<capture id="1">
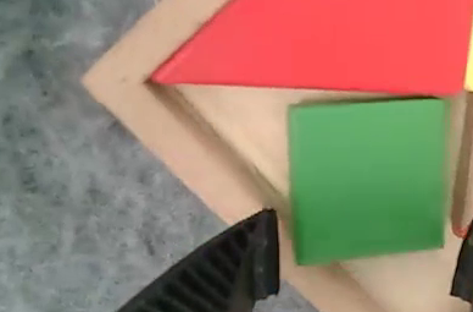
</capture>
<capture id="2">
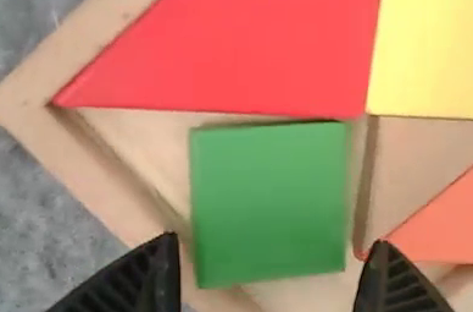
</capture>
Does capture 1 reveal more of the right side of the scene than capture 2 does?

No.

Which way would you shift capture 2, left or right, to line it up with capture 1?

Right.

